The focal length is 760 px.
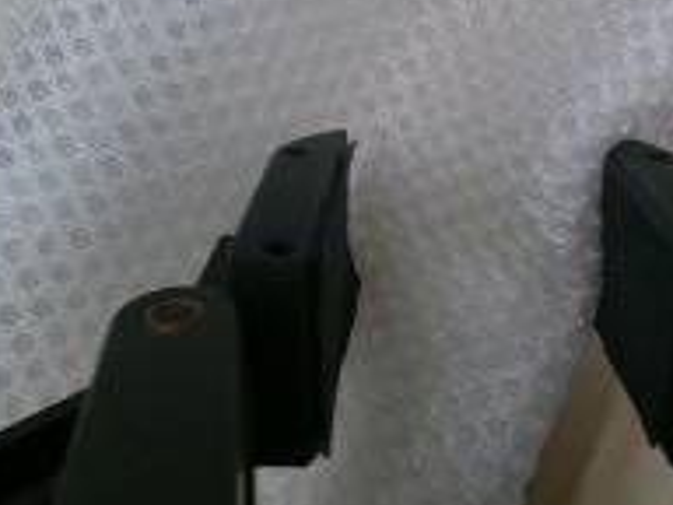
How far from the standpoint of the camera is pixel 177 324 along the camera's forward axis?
0.238ft

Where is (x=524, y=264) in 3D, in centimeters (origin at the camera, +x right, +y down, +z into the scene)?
(2.5, 0.2, 9.9)

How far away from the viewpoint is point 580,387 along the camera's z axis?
0.113 m

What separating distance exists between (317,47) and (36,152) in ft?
0.145

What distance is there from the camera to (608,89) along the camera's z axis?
0.097 metres

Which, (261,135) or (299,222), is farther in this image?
(261,135)

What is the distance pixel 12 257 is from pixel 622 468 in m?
0.096

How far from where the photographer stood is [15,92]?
4.68 inches

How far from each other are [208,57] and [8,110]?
0.031m

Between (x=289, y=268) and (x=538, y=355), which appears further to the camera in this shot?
(x=538, y=355)

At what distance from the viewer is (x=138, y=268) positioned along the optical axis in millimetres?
115

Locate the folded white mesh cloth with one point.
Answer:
(110, 5)

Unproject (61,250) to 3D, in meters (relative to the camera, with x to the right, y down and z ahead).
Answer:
(-0.039, -0.001, 0.115)

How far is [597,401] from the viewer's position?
0.115 meters

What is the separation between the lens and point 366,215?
0.355 feet

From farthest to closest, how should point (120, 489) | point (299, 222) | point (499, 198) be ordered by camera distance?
point (499, 198)
point (299, 222)
point (120, 489)

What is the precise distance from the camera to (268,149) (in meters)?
0.114

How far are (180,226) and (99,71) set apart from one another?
26 millimetres
